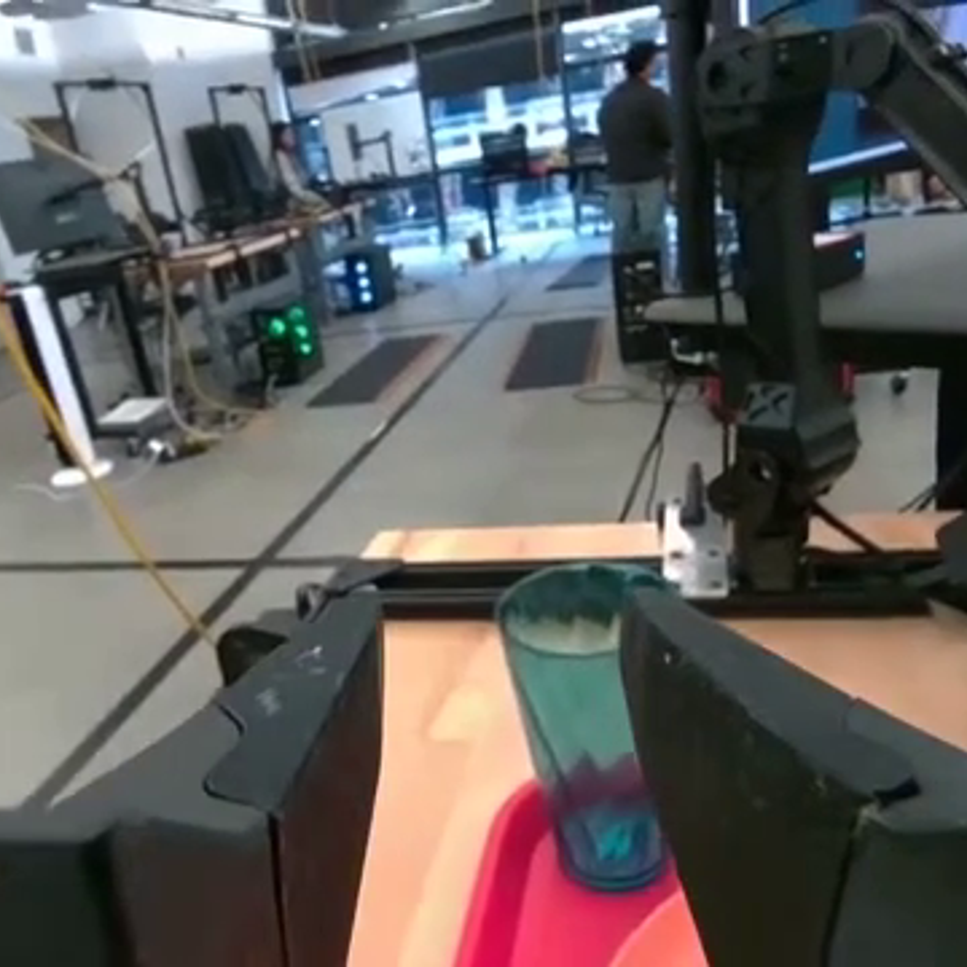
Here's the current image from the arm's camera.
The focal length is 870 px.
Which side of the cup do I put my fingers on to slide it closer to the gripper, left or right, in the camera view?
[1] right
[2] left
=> 1
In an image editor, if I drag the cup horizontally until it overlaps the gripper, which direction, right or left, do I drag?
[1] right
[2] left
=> 2
